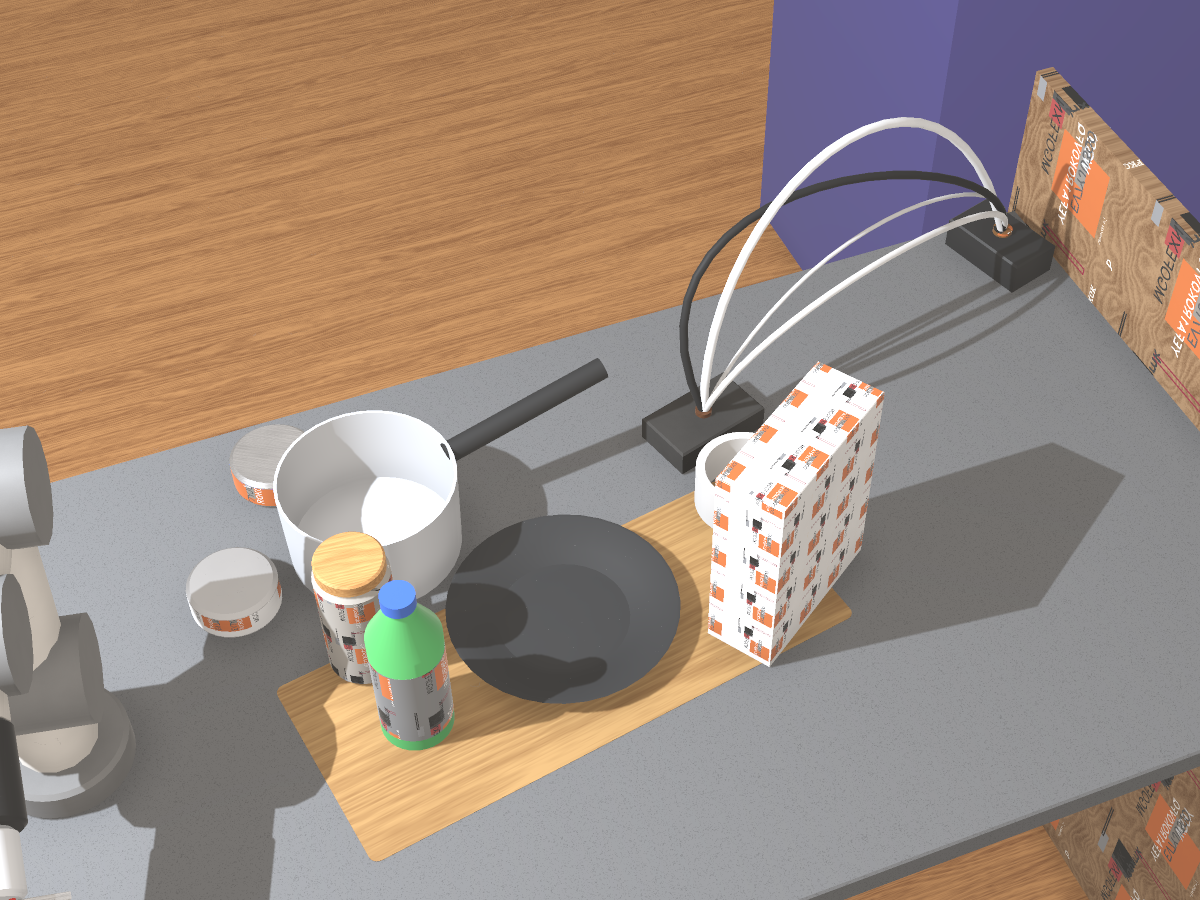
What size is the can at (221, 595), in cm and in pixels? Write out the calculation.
Actual size ≈ 8.3 cm
Endpoints: (189, 603), (278, 581)
Size in pixels = √((278 - 189)² + (603 - 581)²) = 92 px
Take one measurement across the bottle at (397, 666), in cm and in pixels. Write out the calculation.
Actual size ≈ 6.4 cm
Endpoints: (370, 671), (446, 658)
Size in pixels = √((446 - 370)² + (671 - 658)²) = 77 px
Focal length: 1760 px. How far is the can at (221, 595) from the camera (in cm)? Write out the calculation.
Distance = focal length × actual size / size in pixels = 1760 × 8.3 / 92 = 158.8 cm
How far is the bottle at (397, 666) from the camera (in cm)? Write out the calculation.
Distance = focal length × actual size / size in pixels = 1760 × 6.4 / 77 = 146.3 cm
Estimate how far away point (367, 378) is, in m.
3.01
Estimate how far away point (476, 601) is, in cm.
163.9
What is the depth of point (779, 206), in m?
1.64
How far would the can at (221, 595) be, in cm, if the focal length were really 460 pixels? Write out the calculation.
Distance = focal length × actual size / size in pixels = 460 × 8.3 / 92 = 41.5 cm
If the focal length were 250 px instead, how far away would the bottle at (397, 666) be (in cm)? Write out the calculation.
Distance = focal length × actual size / size in pixels = 250 × 6.4 / 77 = 20.8 cm
